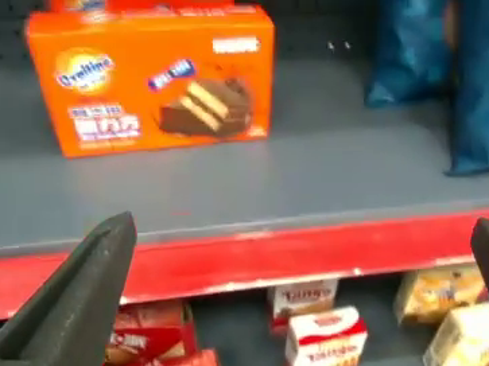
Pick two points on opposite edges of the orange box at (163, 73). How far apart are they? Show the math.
Physical size ≈ 17.7 cm
Endpoints: (41, 82), (273, 65)
Size in the image = √((273 - 41)² + (82 - 65)²) = 233 px
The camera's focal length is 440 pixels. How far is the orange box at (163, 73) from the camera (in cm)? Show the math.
Distance = focal length × physical size / size in the image = 440 × 17.7 / 233 = 33.4 cm
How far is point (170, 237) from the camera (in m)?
0.311
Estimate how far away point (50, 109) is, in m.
0.343
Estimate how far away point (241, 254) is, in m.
0.317
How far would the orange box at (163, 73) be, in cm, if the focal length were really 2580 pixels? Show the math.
Distance = focal length × physical size / size in the image = 2580 × 17.7 / 233 = 196.0 cm
